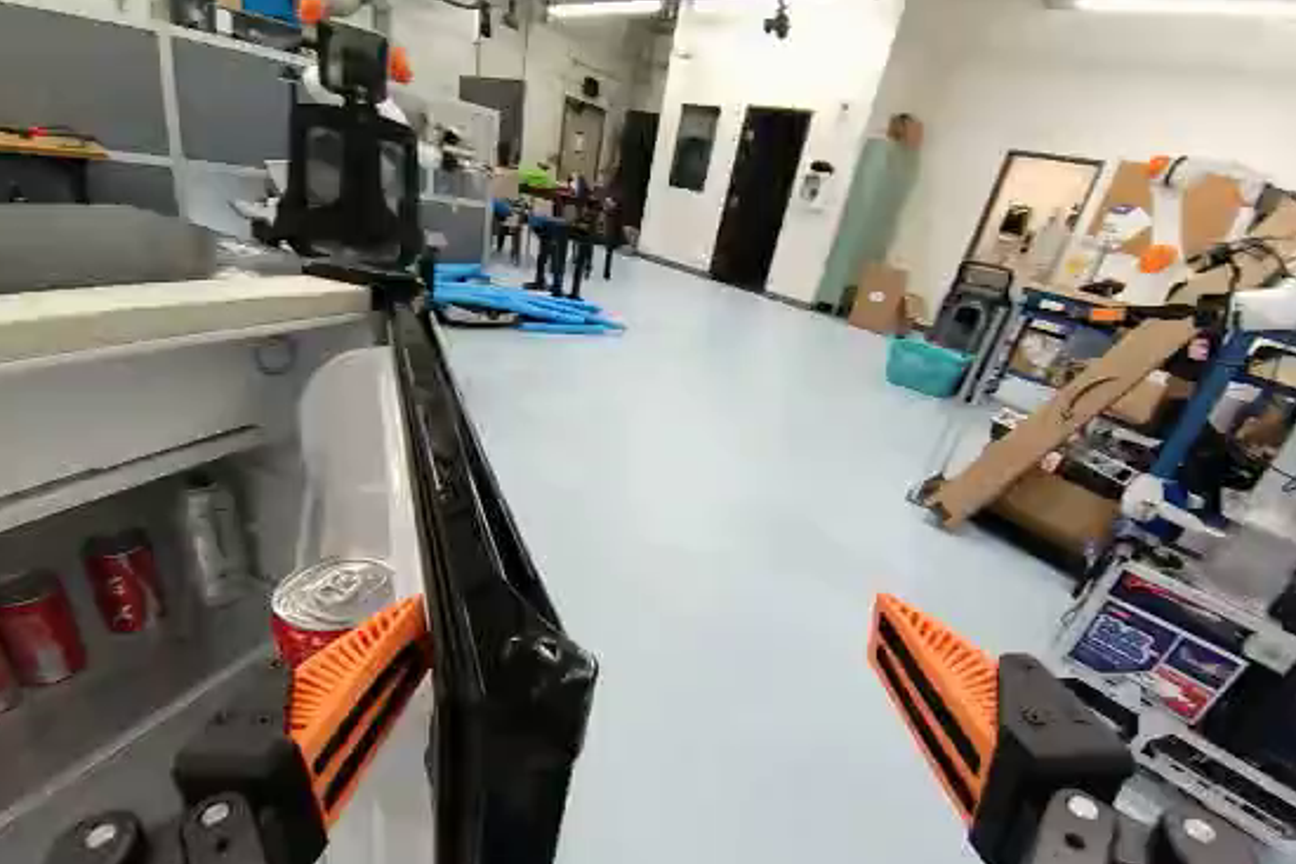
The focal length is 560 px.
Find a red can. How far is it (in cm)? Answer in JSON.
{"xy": [34, 613], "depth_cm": 49.1}
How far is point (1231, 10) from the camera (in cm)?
450.8
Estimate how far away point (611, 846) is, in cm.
86.4
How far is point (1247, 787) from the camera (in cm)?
111.8
